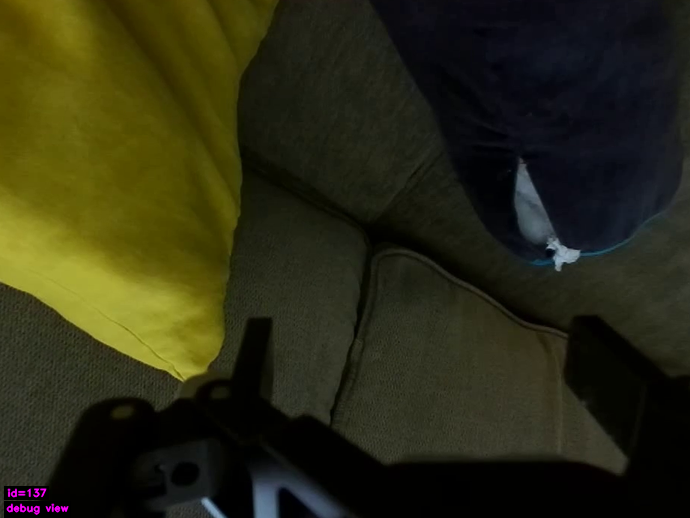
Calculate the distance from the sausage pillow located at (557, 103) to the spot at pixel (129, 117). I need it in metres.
About 0.270 meters.
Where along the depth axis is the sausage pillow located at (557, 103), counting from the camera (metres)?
About 0.372 meters.
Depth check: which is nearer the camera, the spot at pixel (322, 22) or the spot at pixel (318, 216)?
The spot at pixel (322, 22).
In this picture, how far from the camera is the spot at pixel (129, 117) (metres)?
About 0.293 meters.
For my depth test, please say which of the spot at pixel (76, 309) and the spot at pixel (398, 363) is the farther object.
The spot at pixel (398, 363).
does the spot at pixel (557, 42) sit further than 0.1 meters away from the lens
Yes.
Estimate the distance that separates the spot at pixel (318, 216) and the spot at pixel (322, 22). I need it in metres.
About 0.185 meters.
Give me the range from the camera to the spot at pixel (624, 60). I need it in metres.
About 0.361 meters.
